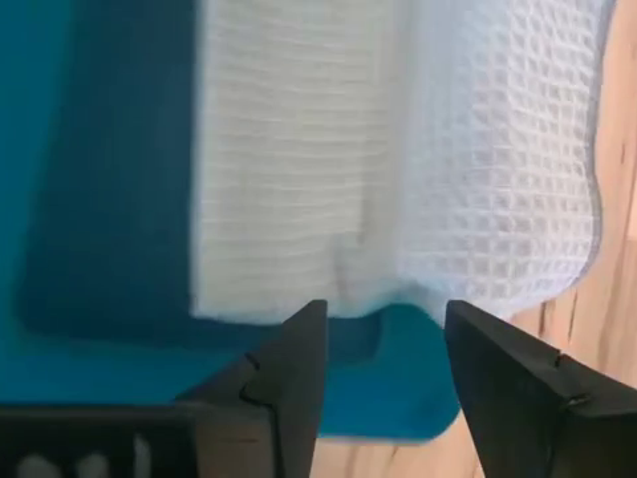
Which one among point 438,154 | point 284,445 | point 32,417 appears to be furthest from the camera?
point 438,154

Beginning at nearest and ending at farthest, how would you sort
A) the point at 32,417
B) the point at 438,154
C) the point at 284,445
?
the point at 32,417
the point at 284,445
the point at 438,154

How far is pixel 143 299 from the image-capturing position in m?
0.20

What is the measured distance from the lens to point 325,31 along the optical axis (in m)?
0.20

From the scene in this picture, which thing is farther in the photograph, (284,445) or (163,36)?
(163,36)

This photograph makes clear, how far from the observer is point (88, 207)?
0.647 ft

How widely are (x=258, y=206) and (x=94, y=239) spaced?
0.240 feet

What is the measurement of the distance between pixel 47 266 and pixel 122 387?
6.2 centimetres

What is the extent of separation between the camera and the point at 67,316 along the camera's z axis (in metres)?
0.19

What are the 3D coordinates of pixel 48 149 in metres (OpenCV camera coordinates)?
(-0.117, -0.039, 0.195)

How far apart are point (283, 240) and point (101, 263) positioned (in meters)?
0.08

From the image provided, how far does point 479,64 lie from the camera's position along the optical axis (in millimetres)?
185

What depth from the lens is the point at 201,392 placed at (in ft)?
0.20

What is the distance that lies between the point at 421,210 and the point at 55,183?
6.32 inches

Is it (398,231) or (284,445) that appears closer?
(284,445)

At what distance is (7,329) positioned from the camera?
18.9cm

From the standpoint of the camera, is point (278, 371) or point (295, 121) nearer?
point (278, 371)

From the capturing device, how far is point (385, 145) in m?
0.20

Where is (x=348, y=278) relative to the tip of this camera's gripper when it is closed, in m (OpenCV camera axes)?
(-0.005, -0.001, 0.087)

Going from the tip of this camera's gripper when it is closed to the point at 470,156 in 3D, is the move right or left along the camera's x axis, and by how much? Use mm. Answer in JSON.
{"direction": "right", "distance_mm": 47}

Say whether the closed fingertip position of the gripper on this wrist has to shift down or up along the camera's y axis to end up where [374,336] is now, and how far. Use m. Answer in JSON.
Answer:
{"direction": "down", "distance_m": 0.029}

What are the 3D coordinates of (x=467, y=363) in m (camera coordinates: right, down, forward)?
(0.032, 0.026, 0.088)

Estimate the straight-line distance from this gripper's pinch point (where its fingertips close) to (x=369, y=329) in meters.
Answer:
0.10

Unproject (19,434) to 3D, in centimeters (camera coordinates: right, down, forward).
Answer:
(-2.4, 1.6, 3.7)

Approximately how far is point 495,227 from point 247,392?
148 millimetres

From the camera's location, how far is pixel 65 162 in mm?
196

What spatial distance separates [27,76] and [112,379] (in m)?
0.14
